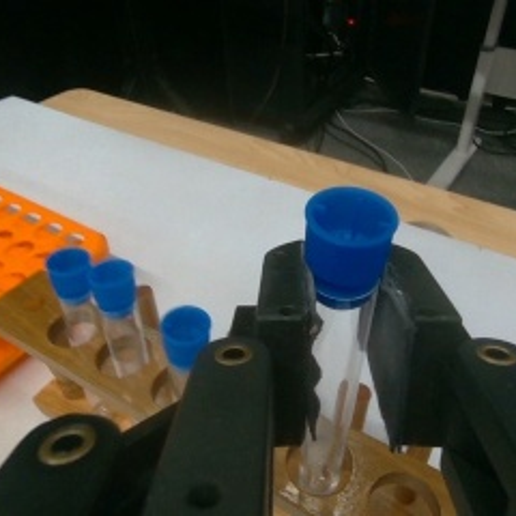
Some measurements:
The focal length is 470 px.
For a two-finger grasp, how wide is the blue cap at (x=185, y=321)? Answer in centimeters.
1.4cm.

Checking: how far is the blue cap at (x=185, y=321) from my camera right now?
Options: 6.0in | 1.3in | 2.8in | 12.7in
6.0in

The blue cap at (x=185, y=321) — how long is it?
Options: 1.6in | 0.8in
0.8in

